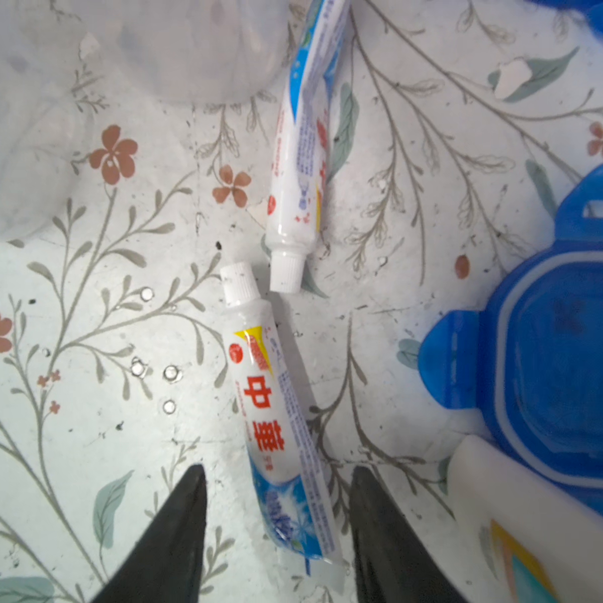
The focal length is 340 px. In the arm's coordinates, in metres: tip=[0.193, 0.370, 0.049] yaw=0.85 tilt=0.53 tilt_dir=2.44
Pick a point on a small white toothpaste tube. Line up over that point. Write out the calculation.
Small white toothpaste tube: at (270, 407)
Going straight down, the gripper lands at: (280, 463)
Error right in the picture ≈ -0.003 m
Error up in the picture ≈ 0.017 m
Picture right, in the arm's axes = (cos(yaw), sin(yaw)) = (cos(0.85), sin(0.85)) = (0.660, 0.751)
Picture up, in the arm's axes = (-sin(yaw), cos(yaw)) = (-0.751, 0.660)
Move = error right × picture right + error up × picture up = -0.003 × (0.660, 0.751) + 0.017 × (-0.751, 0.660) = (-0.015, 0.009) m
New position = tip + move = (0.193, 0.370) + (-0.015, 0.009) = (0.178, 0.379) m
Length of the move = √((-0.015)² + 0.009²) = 0.017 m
Lined up before moving (within 0.02 m)? 0.017 < 0.02, so yes
